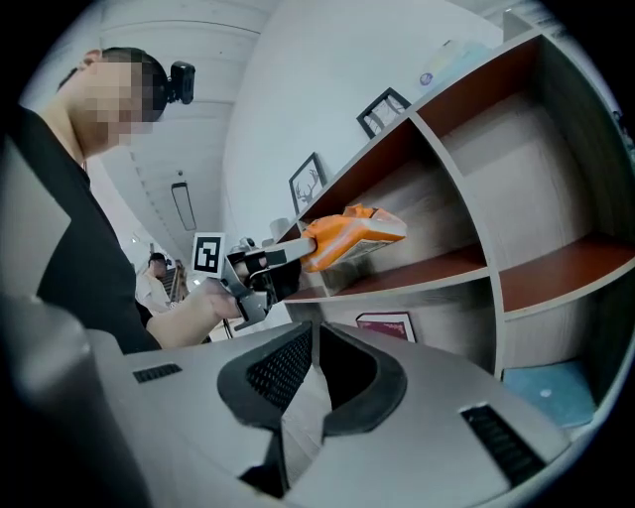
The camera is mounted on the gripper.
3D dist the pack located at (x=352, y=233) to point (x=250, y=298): 0.170 m
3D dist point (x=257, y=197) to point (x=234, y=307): 0.829 m
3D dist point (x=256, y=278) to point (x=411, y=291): 0.233 m
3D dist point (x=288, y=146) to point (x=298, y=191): 0.234 m
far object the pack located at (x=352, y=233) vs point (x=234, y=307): point (x=234, y=307)
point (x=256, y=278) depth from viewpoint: 0.219 m
